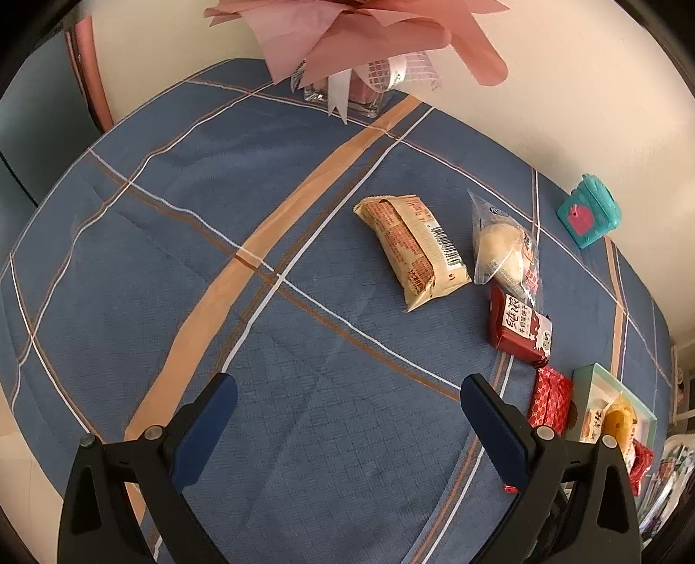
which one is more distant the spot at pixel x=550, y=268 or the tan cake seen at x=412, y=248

The spot at pixel x=550, y=268.

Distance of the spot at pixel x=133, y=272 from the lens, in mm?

Around 176 millimeters.

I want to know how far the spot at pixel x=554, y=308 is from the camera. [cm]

Around 22.3 centimeters.

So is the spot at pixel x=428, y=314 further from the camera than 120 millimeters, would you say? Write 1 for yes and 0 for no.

1

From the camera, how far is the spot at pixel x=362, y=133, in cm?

Around 28.5 centimeters.

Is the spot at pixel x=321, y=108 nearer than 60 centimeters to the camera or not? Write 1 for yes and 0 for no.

1

